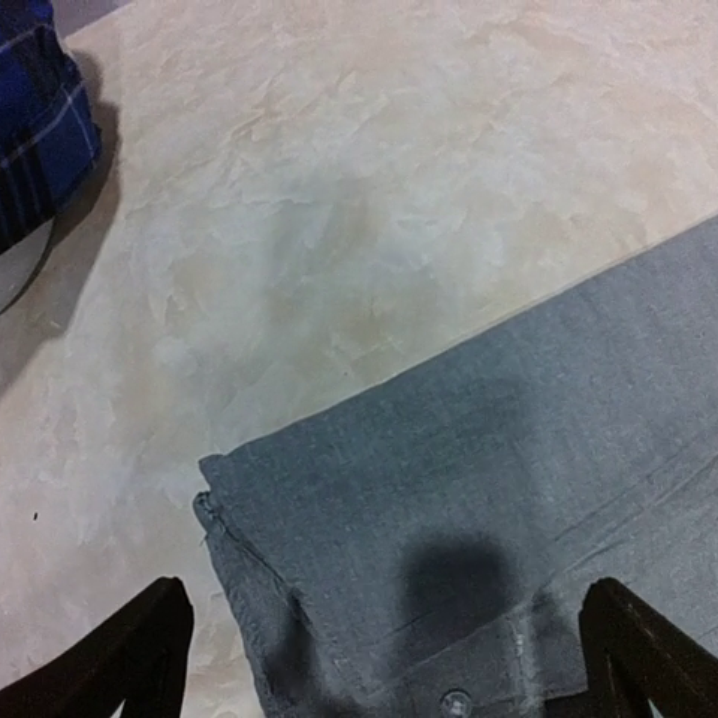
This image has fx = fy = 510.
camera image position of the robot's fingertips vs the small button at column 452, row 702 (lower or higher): higher
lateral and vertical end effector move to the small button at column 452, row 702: 0.03 m to the right, 0.10 m down
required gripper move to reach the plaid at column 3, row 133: 0.16 m to the left, 0.10 m up, 0.12 m forward
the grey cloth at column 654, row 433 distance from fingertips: 0.14 m
